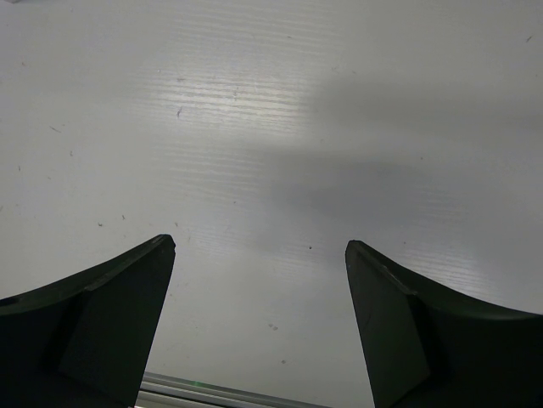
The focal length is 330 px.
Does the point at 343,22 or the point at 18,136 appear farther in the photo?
the point at 18,136

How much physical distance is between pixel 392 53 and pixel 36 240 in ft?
1.18

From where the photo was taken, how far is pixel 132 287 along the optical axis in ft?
0.35

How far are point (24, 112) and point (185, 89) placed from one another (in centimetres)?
15.1

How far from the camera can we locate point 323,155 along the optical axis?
0.880 feet

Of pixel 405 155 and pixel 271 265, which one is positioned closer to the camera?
pixel 405 155

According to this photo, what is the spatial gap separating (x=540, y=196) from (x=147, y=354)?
294mm

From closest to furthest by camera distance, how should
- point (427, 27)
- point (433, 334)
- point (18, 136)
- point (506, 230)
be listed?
point (433, 334) → point (427, 27) → point (506, 230) → point (18, 136)

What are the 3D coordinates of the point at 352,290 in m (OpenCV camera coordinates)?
(0.033, 0.034, 0.137)

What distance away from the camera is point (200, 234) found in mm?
300

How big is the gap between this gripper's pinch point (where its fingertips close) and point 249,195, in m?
0.14

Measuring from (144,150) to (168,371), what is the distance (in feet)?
0.75

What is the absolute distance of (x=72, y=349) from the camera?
75mm

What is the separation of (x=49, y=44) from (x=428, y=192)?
0.33 m

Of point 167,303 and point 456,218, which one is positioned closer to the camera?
point 456,218

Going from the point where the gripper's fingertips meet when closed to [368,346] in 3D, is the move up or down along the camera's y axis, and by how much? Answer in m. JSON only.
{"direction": "down", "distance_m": 0.031}

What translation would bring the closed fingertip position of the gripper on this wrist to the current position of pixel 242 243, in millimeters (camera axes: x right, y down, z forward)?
(-20, 16, 148)

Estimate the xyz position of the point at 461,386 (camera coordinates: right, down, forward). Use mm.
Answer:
(36, 34, 63)

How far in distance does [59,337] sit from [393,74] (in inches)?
10.05

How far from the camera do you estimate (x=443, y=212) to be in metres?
0.27

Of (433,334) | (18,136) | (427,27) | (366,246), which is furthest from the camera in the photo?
(18,136)

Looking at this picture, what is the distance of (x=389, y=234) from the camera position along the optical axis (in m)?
0.28

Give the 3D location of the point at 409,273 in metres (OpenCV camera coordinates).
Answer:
(0.042, 0.020, 0.101)

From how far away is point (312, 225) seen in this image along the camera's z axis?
0.28 meters

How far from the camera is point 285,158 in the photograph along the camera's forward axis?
27.3 centimetres

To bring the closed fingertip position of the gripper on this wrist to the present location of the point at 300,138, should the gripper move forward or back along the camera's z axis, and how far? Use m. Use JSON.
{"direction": "forward", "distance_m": 0.118}

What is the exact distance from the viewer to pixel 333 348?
0.31 m
